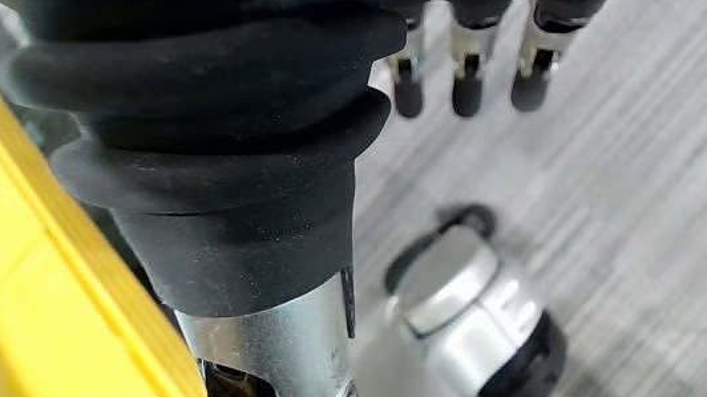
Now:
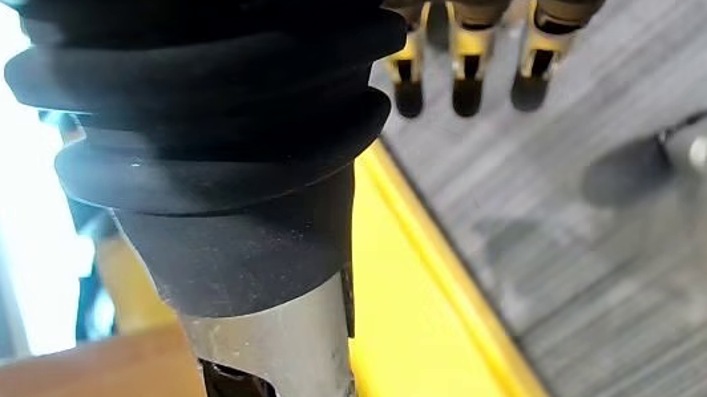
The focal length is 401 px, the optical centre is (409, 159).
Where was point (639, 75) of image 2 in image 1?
[417, 176]
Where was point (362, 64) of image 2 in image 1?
on the gripper
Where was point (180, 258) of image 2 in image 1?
on the gripper
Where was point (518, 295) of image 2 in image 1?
hidden
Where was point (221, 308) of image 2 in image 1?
on the gripper
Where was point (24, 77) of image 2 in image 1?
on the gripper
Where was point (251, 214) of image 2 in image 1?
on the gripper
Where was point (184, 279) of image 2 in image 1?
on the gripper
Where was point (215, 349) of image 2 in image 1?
on the gripper
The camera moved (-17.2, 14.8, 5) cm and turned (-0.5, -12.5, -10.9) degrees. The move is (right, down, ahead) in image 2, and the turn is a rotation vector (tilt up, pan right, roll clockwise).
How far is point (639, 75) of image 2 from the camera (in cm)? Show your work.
Match in image 1: (417, 176)
Lens distortion: small
With the camera's turn undone = (417, 176) rotated by (0.5, 12.5, 10.9) degrees = (503, 183)
Parallax in x = 503 - 639 = -136 px
Pixels from centre = 503 - 409 = 94 px
Depth = (focal length × move right - pixels from centre × move ahead) / parallax = (401 × (-17.2) - 94 × 5) / (-136) = (-6897.2 - 470) / (-136) = -7367.2 / (-136) = 54.2 cm
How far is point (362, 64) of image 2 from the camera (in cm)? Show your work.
Match in image 1: it moves with the camera, so can't triangulate
Estimated depth ≈ 6.4 cm
